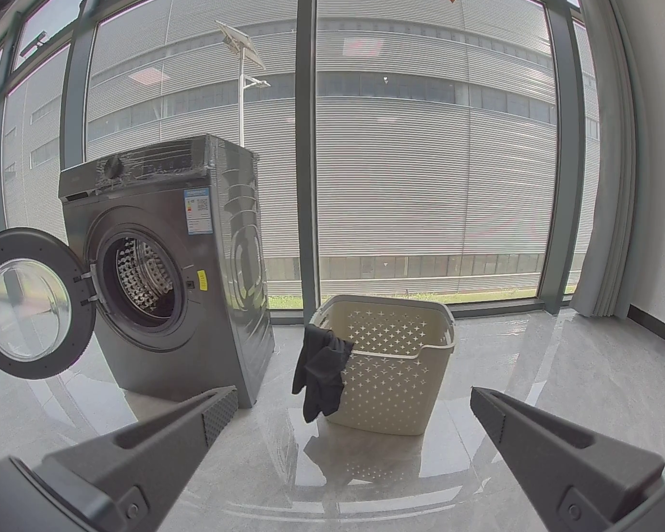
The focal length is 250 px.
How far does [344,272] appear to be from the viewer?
1.306m

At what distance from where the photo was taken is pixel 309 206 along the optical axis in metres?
1.057

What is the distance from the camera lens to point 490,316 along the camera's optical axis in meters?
1.283

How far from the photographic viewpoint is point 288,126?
1073mm

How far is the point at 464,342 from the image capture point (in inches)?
42.33

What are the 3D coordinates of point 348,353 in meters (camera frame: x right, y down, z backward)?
(0.037, 0.207, -0.575)

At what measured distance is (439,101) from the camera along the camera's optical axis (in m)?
1.016

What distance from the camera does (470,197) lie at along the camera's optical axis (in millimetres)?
1166

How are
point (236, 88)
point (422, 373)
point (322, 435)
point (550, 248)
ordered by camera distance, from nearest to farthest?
point (422, 373) < point (322, 435) < point (236, 88) < point (550, 248)

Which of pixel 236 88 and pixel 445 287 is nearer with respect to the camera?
pixel 236 88

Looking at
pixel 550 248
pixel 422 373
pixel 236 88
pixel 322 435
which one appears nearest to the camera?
pixel 422 373

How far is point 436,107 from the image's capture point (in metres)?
1.026

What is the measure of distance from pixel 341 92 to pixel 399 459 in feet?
4.638

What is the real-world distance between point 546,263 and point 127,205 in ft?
6.633

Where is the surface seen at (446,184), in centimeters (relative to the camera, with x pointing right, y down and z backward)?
(57.0, -41.5, -114.7)

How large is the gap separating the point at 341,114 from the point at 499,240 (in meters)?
1.087

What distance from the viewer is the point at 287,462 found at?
1.914 feet

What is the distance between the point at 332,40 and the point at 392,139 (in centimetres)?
56.5

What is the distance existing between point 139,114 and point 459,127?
5.679 feet

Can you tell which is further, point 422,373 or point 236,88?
point 236,88

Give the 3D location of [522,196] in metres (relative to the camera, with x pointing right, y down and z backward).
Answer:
(1.066, -0.394, -1.153)

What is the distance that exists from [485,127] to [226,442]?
5.665 ft

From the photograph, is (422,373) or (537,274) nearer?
(422,373)
